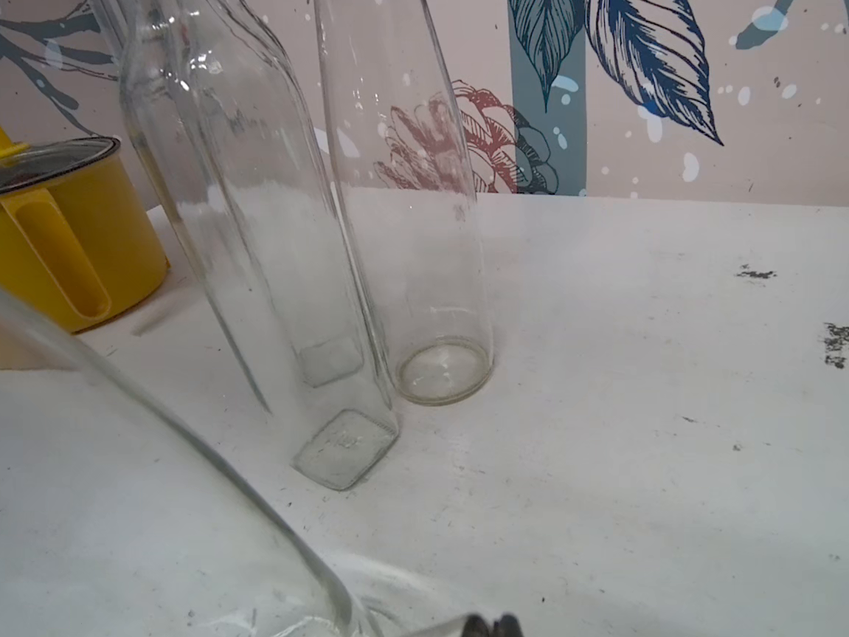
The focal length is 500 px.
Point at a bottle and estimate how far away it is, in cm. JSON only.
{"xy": [212, 102], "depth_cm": 17.7}
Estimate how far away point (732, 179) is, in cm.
52.8
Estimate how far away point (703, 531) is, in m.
0.236
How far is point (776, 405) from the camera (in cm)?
29.1
